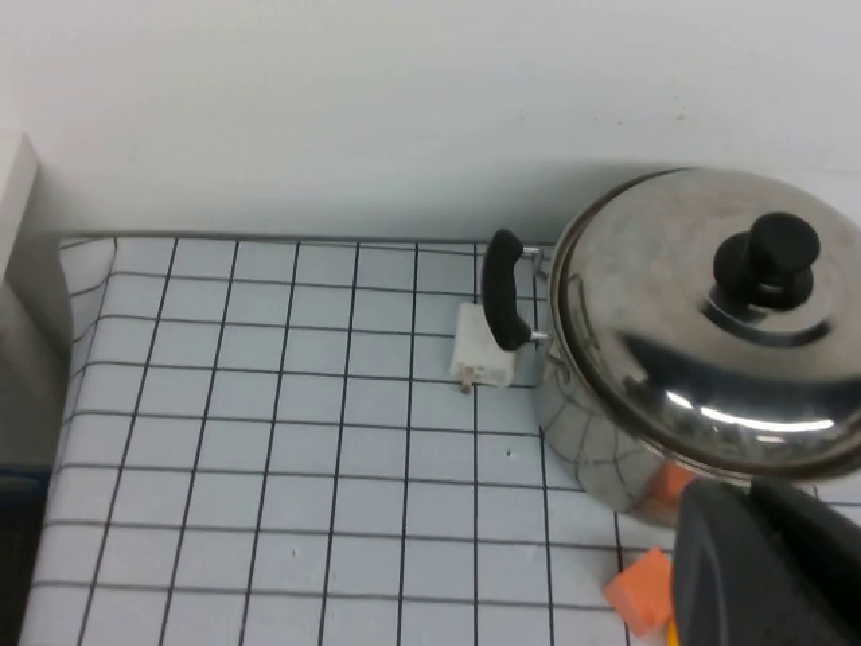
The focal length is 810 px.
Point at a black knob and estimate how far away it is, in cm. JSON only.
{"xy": [763, 263], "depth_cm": 43.6}
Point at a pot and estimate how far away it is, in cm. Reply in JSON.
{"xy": [701, 342], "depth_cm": 44.5}
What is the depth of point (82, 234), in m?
0.690
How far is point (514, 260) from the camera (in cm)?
48.1
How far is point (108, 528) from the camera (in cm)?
53.1
